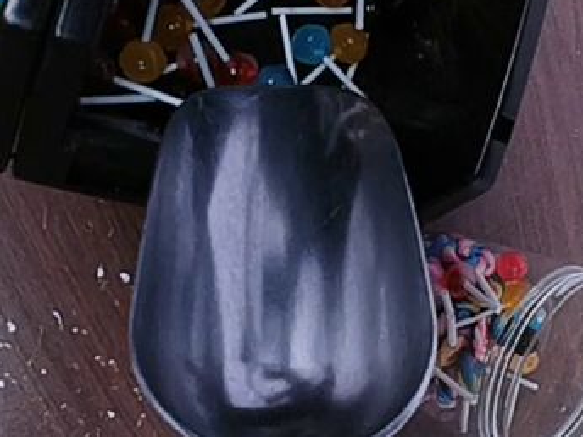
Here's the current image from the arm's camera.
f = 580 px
the spot at pixel (36,383) camera range:
20.2cm
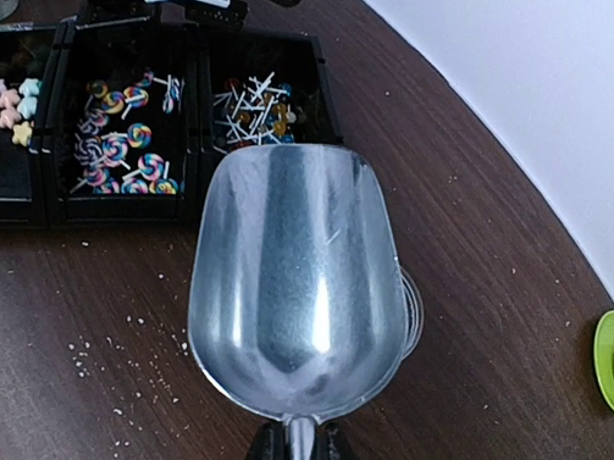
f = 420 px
the spot at pixel (377,439) camera range:
32.5cm
